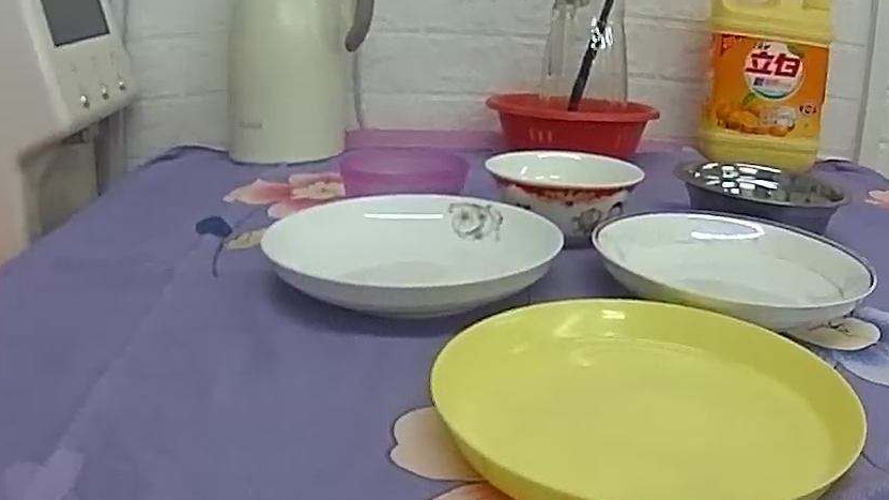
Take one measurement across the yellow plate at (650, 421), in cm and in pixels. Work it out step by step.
Actual size: about 17.4 cm
Edges: (433, 399), (863, 442)
Apparent size = sqrt((863 - 433)^2 + (442 - 399)^2) = 432 px
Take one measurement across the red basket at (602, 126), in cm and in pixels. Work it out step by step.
Actual size: about 14.9 cm
Edges: (499, 119), (643, 131)
Apparent size = sqrt((643 - 499)^2 + (131 - 119)^2) = 144 px
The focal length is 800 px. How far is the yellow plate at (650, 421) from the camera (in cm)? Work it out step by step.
Depth = focal length * actual size / apparent size = 800 * 17.4 / 432 = 32.2 cm
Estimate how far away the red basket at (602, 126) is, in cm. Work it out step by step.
Depth = focal length * actual size / apparent size = 800 * 14.9 / 144 = 82.8 cm
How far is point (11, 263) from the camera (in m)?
0.473
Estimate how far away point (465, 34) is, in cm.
89.4
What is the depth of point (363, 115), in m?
0.916
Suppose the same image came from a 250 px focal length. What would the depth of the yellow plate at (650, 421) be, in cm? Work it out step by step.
Depth = focal length * actual size / apparent size = 250 * 17.4 / 432 = 10.1 cm
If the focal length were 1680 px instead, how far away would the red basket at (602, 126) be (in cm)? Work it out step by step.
Depth = focal length * actual size / apparent size = 1680 * 14.9 / 144 = 173.8 cm
